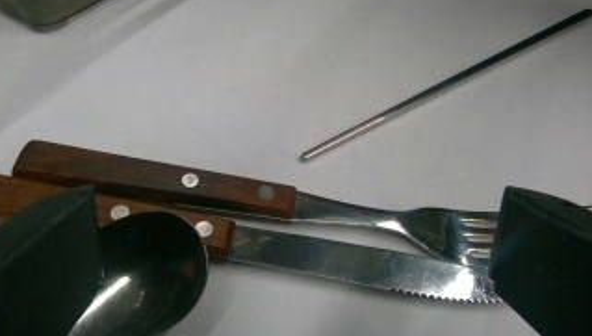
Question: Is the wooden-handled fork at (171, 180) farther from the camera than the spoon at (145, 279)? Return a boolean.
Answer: true

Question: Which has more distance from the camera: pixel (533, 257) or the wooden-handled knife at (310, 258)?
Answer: the wooden-handled knife at (310, 258)

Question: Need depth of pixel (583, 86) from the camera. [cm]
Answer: 23.3 cm

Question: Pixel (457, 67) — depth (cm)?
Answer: 22.5 cm

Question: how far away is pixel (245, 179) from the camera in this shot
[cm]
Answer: 14.2 cm

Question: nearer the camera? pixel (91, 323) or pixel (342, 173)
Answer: pixel (91, 323)

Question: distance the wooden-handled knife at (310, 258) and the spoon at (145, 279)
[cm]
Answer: 5.2 cm

